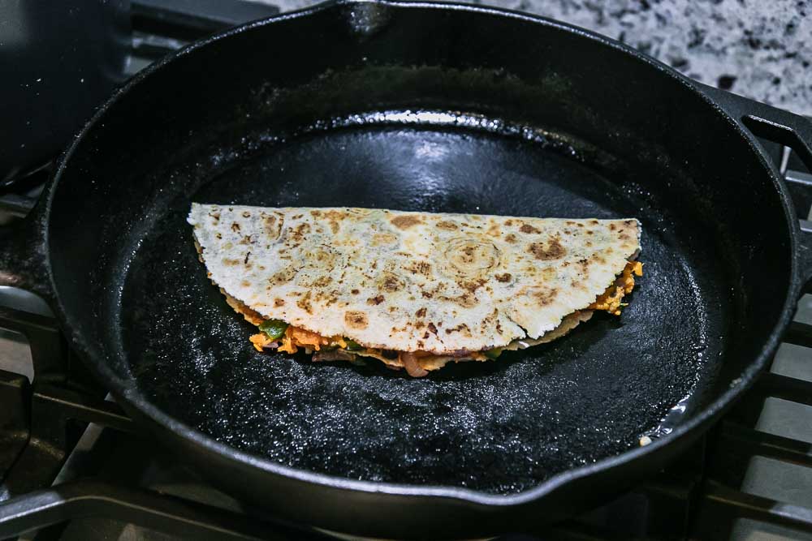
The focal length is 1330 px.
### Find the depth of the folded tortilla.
54.5 centimetres or so.

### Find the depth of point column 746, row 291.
54.9 centimetres or so.

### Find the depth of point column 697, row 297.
55.7 centimetres or so.

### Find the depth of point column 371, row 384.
51.9 centimetres or so.

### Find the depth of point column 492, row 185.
60.3 centimetres or so.

